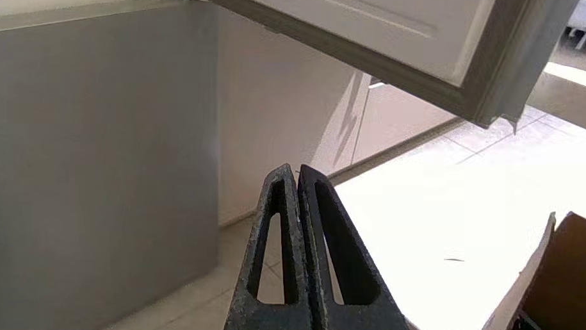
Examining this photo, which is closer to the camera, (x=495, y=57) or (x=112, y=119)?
(x=495, y=57)

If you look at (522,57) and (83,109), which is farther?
(83,109)

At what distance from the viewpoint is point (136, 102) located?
30.07 inches

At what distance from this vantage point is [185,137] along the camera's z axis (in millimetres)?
891

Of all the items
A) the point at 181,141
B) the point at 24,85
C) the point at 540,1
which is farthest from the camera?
the point at 181,141

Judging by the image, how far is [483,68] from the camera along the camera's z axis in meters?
0.44

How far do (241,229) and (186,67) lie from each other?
2.372 ft

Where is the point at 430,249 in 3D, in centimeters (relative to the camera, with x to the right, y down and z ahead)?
(48.2, 30.2, 149.6)

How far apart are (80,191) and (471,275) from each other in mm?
1260

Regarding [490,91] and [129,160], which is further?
[129,160]

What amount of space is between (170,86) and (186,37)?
96 mm

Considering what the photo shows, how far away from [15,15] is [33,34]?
5.5cm

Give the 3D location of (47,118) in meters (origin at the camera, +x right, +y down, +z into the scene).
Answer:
(-0.408, -0.078, 0.662)

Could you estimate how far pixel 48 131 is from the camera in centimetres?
67.4

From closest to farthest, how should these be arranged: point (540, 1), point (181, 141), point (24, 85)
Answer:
point (540, 1)
point (24, 85)
point (181, 141)

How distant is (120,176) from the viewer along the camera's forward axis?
0.82 meters

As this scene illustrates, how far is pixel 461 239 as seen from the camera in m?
1.56

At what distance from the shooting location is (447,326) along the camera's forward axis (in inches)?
50.17

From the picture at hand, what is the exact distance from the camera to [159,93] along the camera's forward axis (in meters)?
0.79

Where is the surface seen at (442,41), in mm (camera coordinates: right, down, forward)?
(155, -129, 456)

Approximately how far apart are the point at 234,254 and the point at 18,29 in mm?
909

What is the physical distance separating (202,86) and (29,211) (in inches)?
16.03

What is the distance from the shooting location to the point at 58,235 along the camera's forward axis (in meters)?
0.79
